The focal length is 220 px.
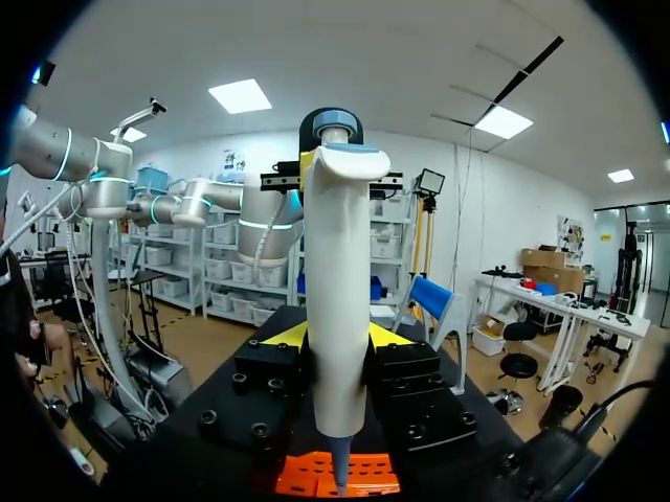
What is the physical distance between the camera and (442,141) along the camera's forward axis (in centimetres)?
266.7

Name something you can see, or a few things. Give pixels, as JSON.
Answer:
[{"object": "pipette", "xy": [337, 283]}]

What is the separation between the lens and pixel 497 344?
171.5 centimetres

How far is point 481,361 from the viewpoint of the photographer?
1.68m

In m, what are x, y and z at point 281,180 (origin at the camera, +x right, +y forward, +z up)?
(-0.054, 0.194, 0.060)

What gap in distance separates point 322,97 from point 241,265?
2.06m

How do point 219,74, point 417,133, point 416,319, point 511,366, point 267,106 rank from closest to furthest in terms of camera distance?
point 416,319
point 511,366
point 219,74
point 267,106
point 417,133

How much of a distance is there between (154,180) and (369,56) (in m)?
3.45

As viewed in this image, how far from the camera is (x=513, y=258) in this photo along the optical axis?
263.2 centimetres

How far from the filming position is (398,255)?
2579 mm

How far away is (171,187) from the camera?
8.141ft

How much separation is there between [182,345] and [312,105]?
2917 millimetres

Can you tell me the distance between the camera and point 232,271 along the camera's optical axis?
2.31 metres

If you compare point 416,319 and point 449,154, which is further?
point 449,154

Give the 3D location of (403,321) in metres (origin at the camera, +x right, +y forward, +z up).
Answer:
(0.283, 0.909, -0.341)

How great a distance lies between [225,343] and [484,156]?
4164mm

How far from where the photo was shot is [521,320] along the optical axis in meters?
2.13

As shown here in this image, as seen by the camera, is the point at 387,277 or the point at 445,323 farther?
the point at 387,277
